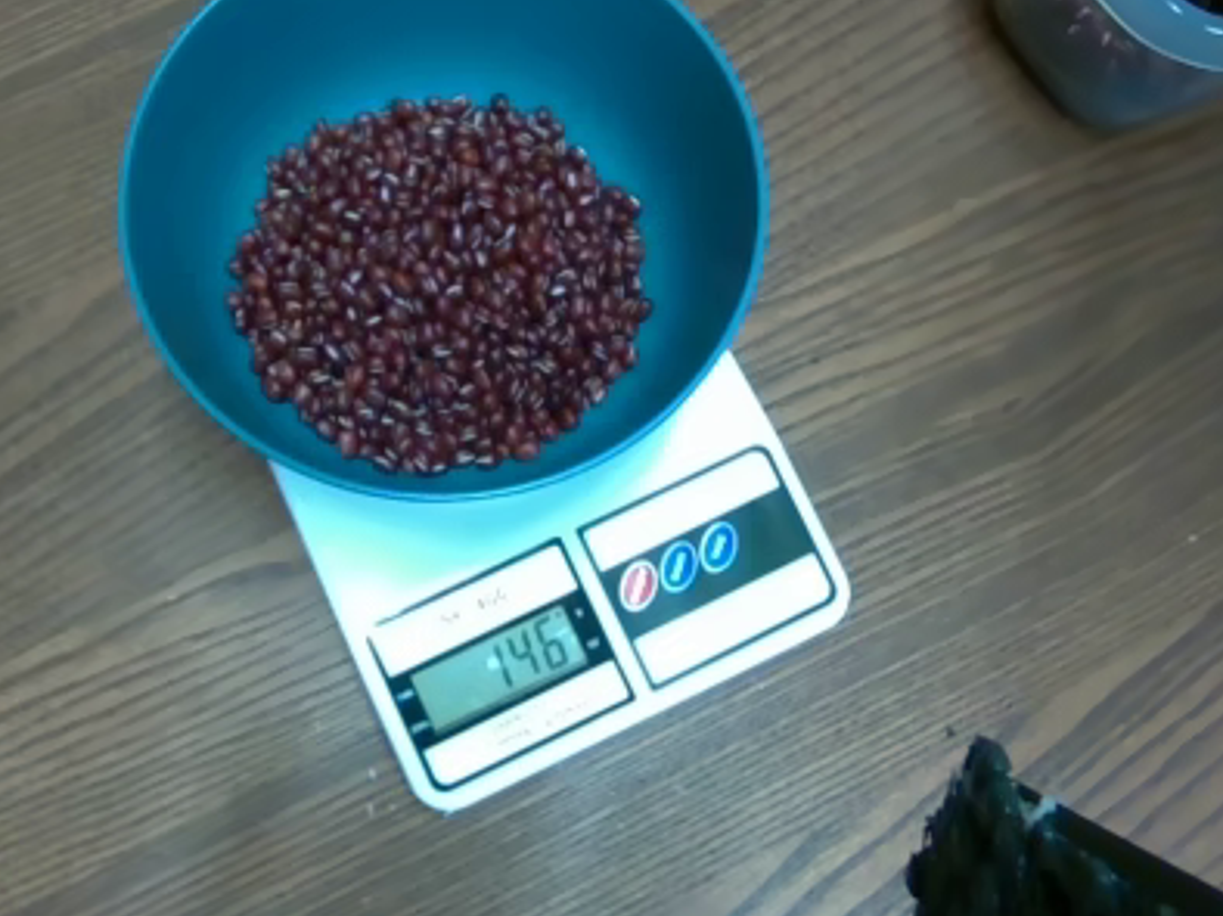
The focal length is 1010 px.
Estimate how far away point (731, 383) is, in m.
0.334
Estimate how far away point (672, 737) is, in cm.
32.7
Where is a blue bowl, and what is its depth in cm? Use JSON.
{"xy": [426, 4], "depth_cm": 30.6}
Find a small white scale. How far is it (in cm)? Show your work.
Pixel: (550, 610)
Opposite edges: (353, 644), (784, 453)
Span in pixels = sqrt((784 - 353)^2 + (644 - 453)^2) = 471 px
Physical span ≈ 15.2 cm
Depth = focal length * physical span / span in pixels = 1010 * 15.2 / 471 = 32.6 cm
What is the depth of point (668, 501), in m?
0.325
